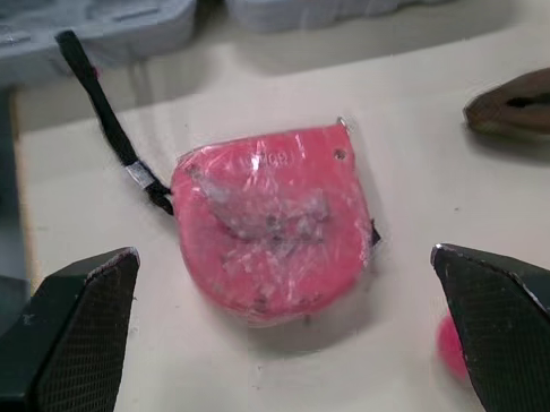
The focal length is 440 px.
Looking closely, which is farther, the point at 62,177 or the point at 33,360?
the point at 62,177

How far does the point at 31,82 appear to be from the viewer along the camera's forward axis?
14.8 cm

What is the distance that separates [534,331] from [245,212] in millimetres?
75

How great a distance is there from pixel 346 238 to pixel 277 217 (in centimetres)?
2.0

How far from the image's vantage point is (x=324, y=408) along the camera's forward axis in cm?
12.3

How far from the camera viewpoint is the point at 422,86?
0.545 ft

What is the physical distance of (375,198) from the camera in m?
0.149

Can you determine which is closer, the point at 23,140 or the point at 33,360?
the point at 33,360

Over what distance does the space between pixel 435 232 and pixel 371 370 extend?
0.049 metres

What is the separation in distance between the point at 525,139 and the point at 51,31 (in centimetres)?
16.0

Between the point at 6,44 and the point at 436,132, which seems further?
the point at 436,132

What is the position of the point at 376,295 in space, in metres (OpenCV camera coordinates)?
(0.031, 0.028, 0.136)

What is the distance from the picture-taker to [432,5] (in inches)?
6.97

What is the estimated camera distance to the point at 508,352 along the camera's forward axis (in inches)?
2.92

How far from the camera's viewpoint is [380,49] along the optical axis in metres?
0.171

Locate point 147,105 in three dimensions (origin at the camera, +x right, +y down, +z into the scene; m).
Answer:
(-0.045, -0.035, 0.154)

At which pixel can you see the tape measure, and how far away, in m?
(271, 219), 0.124 m

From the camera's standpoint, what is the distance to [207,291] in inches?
4.60
